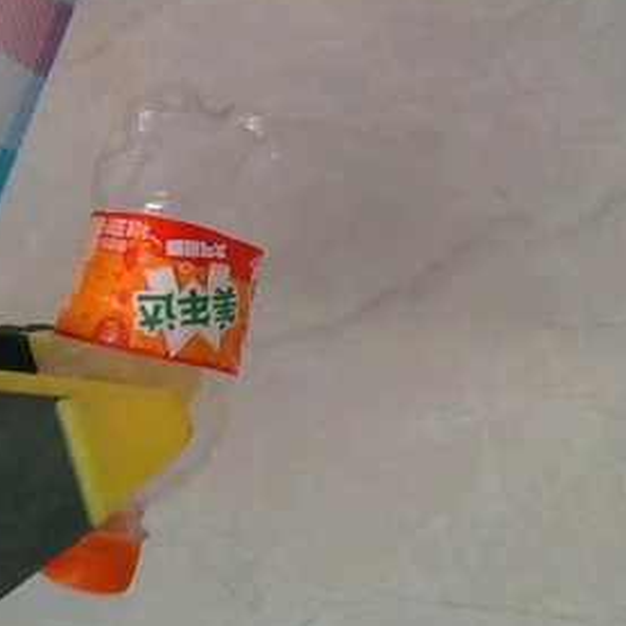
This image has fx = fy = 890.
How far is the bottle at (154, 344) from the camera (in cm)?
27.3
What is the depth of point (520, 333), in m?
0.41
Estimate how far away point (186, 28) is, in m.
0.72
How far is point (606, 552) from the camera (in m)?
0.35
